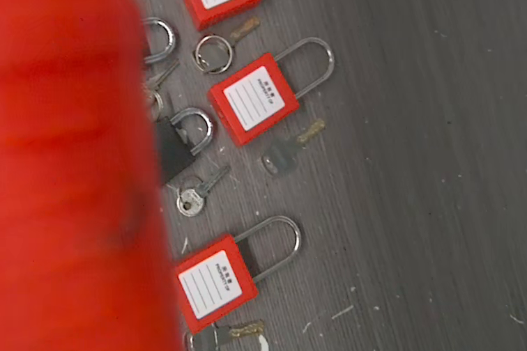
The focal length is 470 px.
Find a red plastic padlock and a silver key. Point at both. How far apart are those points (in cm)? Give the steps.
Red plastic padlock: pixel (215, 284), depth ≈ 27.9 cm
Silver key: pixel (201, 345), depth ≈ 29.4 cm
Difference across the image ≈ 4.1 cm
Depth difference = 29.4 - 27.9 = 1.5 cm
Total distance = sqrt(difference across the image^2 + depth difference^2) = sqrt(4.1^2 + 1.5^2) = 4.4 cm
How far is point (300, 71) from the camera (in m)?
0.321
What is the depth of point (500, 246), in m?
0.346
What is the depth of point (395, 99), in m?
0.335
